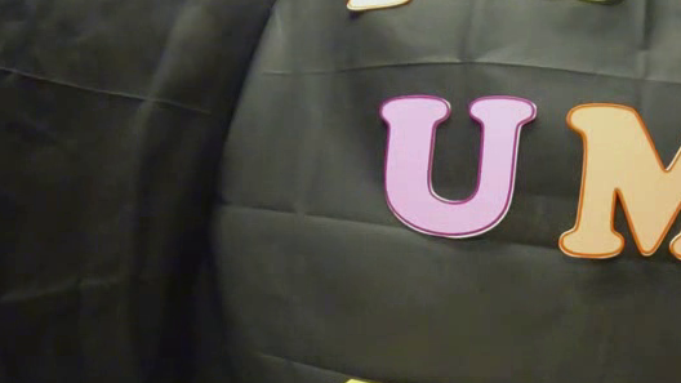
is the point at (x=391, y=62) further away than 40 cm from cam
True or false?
True
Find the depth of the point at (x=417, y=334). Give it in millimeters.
~697 mm
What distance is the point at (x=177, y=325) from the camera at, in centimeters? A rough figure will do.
~82 cm
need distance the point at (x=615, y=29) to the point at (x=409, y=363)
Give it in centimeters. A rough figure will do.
~83 cm
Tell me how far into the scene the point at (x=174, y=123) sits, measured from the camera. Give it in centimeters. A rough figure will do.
~84 cm
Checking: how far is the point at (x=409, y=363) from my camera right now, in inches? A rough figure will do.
~27 in
